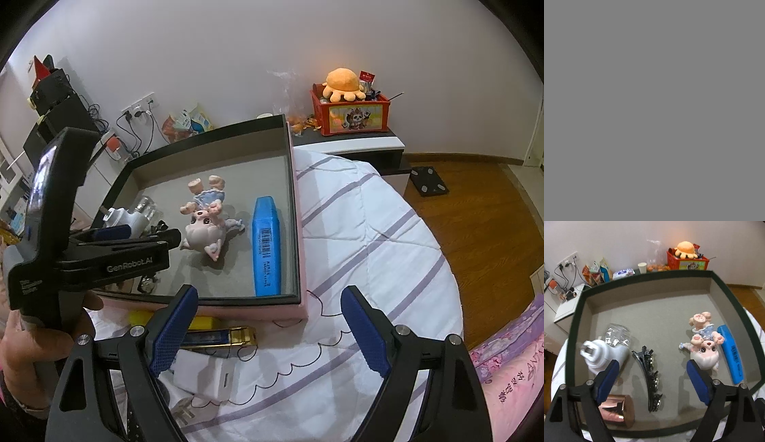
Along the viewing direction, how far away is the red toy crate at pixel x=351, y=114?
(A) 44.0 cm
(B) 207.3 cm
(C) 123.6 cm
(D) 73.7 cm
(D)

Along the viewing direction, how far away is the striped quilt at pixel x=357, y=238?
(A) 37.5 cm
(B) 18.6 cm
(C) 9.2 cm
(B)

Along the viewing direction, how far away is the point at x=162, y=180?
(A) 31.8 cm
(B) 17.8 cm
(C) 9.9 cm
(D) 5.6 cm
(A)

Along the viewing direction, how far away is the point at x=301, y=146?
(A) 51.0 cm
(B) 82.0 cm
(B)

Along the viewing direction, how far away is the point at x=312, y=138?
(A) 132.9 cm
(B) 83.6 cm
(B)

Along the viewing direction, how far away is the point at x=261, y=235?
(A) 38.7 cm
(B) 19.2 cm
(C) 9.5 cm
(B)

